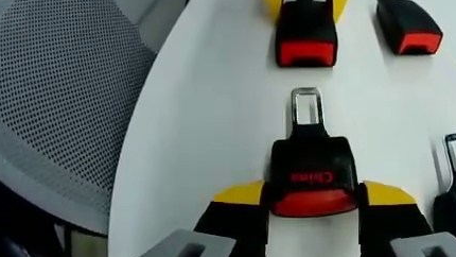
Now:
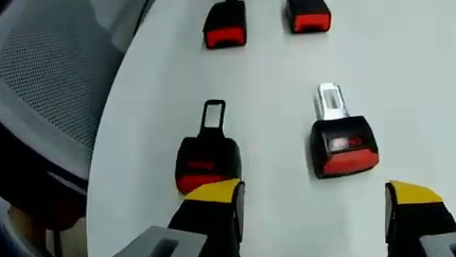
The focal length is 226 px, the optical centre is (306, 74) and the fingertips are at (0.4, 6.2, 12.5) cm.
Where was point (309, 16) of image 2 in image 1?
[419, 35]
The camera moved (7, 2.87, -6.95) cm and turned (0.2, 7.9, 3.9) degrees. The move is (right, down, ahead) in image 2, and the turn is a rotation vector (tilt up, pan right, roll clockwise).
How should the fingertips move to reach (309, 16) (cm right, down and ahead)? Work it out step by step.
In image 1: (419, 35)
Lens distortion: too large to triangulate
Estimated depth: about 26.8 cm
Right of the camera = (x - centre x) * depth / focal length = (309 - 306) * 26.8 / 226 = 0.4 cm
Down from the camera = (y - centre y) * depth / focal length = (16 - 74) * 26.8 / 226 = -6.9 cm
From the fingertips = (right, down, depth) - fingertips = (0.4, -6.9, 26.8) - (0.4, 6.2, 12.5) = (0.0, -13.1, 14.3) cm
Between the fingers? no
